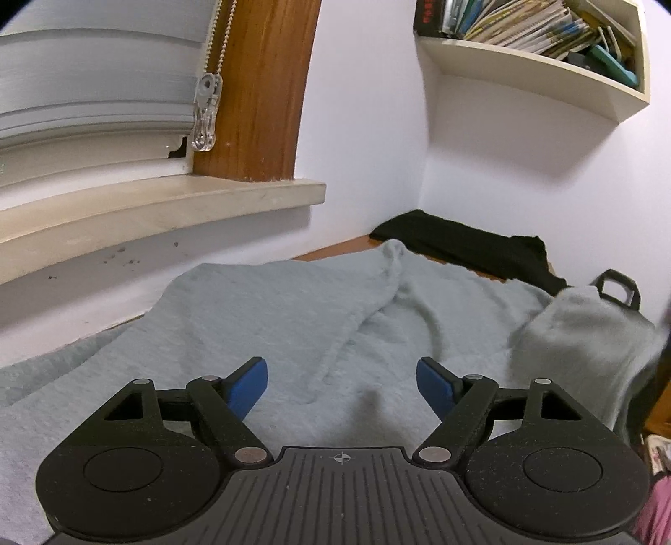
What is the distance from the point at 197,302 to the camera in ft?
0.812

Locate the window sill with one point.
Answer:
(168, 206)

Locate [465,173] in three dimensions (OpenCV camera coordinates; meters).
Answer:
(0.323, -0.302, 0.782)

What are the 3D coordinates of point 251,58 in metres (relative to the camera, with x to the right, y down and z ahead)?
(-0.099, -0.234, 0.255)

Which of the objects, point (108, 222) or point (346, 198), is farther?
point (346, 198)

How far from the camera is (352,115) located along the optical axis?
0.466m

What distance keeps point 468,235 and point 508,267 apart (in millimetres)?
157

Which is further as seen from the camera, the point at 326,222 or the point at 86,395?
the point at 326,222

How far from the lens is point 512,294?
1.455 ft

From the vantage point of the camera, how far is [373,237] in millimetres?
614

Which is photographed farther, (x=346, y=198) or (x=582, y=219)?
(x=582, y=219)

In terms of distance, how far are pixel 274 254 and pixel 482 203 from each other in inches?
24.89

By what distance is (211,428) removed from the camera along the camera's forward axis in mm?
69

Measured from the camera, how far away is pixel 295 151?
34.3 cm

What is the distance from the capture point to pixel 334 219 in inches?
20.05

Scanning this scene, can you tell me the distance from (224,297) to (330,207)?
0.271 meters

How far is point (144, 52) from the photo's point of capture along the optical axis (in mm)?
195

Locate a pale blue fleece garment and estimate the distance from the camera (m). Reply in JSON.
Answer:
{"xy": [294, 319], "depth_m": 0.268}

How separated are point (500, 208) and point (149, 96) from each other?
823mm

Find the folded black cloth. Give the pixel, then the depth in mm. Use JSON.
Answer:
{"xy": [466, 243], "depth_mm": 629}
